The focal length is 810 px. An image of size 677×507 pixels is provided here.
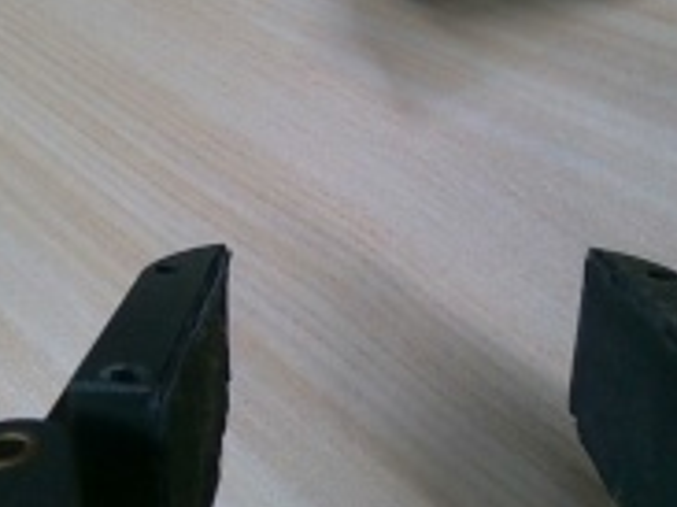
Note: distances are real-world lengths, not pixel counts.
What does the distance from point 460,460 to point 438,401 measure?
1.0 centimetres

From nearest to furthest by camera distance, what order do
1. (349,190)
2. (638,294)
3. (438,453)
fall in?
(638,294) < (438,453) < (349,190)

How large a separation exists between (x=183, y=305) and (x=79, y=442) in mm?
20

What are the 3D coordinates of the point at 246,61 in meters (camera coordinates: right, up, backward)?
(-0.019, 0.040, -0.168)

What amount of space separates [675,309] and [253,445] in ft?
0.257

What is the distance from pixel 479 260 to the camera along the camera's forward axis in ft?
0.452

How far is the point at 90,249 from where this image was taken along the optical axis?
162 mm

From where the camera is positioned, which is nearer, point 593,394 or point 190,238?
point 593,394

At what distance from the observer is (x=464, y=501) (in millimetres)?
124

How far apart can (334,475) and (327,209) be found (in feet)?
0.158

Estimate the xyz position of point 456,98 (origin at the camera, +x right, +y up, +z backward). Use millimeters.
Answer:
(22, 29, -150)

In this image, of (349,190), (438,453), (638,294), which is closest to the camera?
(638,294)

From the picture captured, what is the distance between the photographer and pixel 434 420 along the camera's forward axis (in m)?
0.130

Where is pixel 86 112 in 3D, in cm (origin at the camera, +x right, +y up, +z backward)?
(-5.5, 3.1, -17.5)

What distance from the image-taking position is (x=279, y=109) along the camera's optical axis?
0.161m

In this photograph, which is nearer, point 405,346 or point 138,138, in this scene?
point 405,346

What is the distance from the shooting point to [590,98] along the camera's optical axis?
143 millimetres

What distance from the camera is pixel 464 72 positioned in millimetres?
152

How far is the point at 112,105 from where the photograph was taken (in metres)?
0.174

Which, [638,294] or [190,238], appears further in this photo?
[190,238]

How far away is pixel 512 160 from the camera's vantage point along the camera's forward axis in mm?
143

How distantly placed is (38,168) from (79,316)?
1.50 inches

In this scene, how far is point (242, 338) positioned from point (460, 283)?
0.040m
